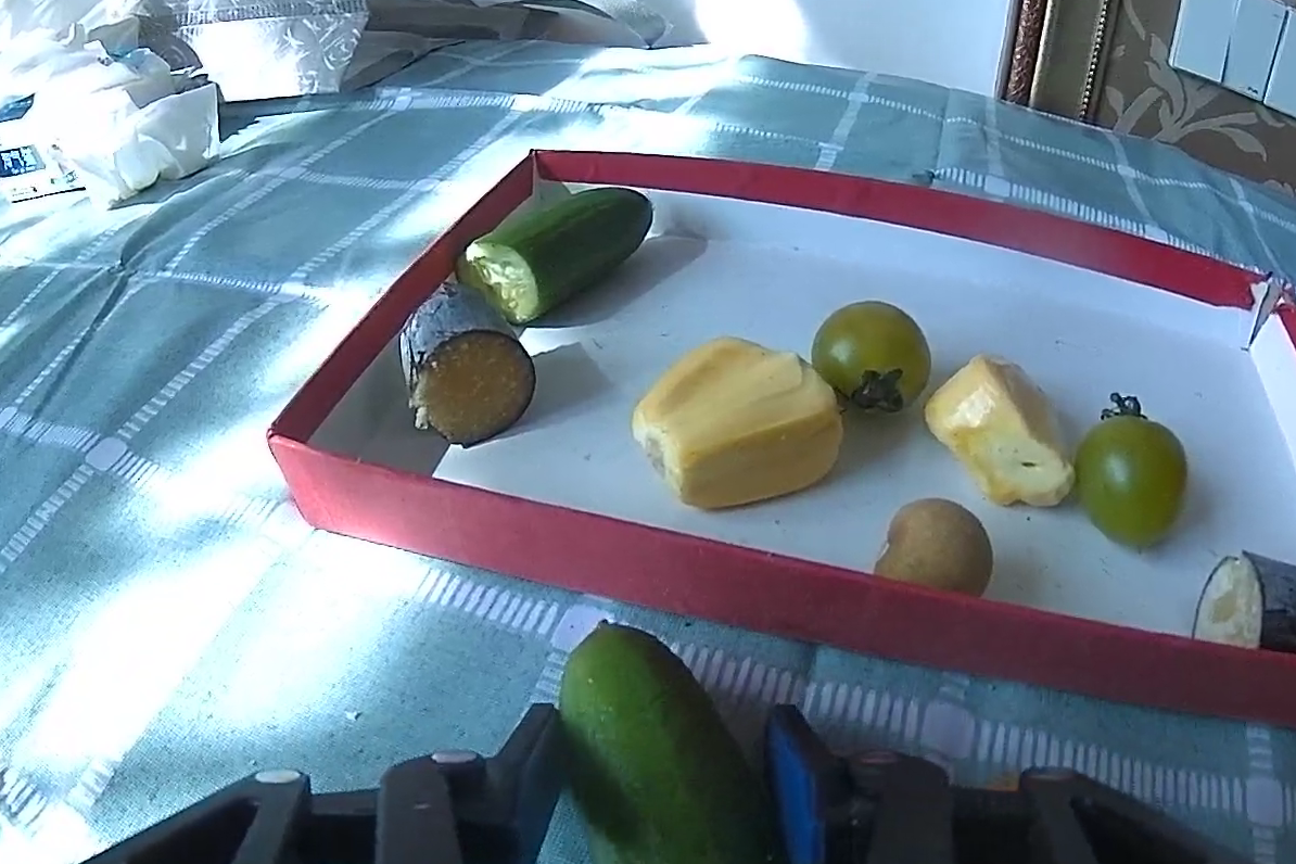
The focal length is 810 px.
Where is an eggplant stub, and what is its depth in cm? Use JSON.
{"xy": [471, 372], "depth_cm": 21.6}
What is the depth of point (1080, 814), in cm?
8.7
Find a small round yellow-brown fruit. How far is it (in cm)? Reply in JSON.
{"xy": [936, 544], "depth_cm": 17.5}
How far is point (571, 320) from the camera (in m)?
0.27
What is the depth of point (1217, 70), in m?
0.44
